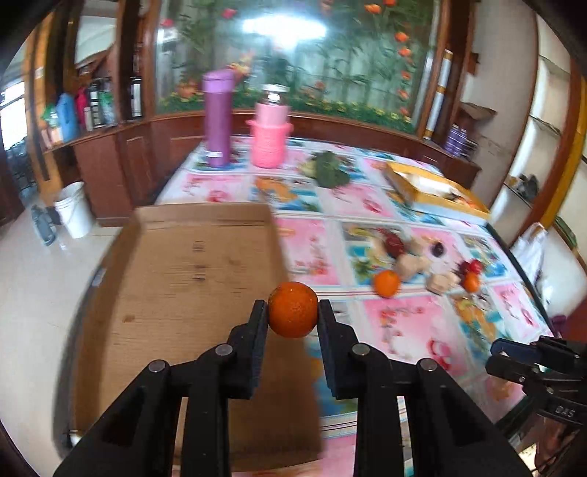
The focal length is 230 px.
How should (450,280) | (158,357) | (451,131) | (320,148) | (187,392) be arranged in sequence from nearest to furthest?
(187,392) → (158,357) → (450,280) → (320,148) → (451,131)

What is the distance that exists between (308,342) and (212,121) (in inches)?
17.50

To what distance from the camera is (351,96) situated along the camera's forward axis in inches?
45.94

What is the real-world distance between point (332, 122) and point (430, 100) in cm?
76.0

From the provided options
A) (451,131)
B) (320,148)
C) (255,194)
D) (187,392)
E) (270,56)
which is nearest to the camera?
(187,392)

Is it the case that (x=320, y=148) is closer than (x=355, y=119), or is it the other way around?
(x=320, y=148)

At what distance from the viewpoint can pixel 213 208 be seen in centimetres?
29.9

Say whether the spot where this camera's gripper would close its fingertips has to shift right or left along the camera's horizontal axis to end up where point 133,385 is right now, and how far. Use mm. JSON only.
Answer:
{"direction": "left", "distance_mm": 55}

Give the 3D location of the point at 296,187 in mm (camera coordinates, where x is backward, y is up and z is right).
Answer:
(-436, 118, 8)

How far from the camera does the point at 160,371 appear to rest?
62mm

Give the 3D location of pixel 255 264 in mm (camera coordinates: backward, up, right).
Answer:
(-275, -21, -46)

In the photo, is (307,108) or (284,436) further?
(307,108)

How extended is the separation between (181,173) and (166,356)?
1.274ft

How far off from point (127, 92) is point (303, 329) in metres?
1.672

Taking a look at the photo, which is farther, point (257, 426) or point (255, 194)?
point (255, 194)

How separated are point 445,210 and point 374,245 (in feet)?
0.839

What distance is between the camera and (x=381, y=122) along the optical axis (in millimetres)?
1251

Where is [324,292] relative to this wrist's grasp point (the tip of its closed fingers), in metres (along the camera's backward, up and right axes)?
(-0.130, -0.019, 0.038)

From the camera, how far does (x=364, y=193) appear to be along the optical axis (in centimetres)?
45.5

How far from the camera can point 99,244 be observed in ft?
3.885

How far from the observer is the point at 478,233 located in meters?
0.425

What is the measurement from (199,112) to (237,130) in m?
0.265

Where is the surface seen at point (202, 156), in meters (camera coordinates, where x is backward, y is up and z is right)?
(-0.495, 0.223, -0.223)

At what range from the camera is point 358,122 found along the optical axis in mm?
1218

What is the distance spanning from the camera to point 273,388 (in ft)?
0.561

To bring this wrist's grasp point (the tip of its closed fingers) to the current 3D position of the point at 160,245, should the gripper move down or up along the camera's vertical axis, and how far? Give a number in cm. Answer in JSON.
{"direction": "up", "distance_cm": 3.7}

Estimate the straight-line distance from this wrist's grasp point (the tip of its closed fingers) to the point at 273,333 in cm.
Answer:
9.8
